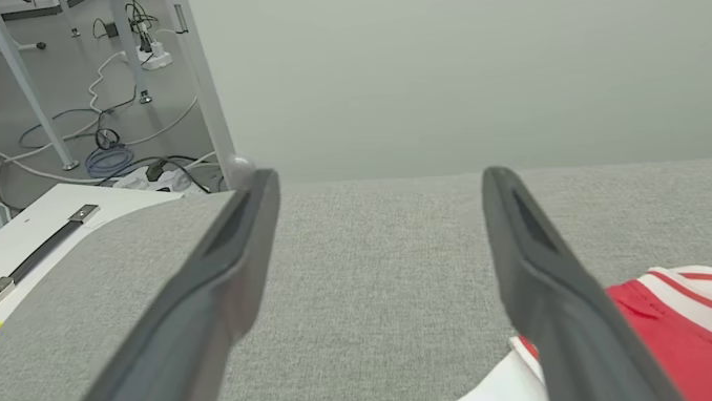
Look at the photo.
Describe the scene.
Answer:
Two grey gripper fingers reach over a grey fabric-like surface, with a pale, plain panel or wall behind it. A red and white striped item, apparently cloth, lies at the lower right. At the upper left there are tangled cables, power strips and metal legs.
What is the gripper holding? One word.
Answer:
Nothing
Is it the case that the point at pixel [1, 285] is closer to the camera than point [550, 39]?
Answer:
No.
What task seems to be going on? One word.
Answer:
Unclear
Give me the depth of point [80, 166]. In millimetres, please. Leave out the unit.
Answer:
1252
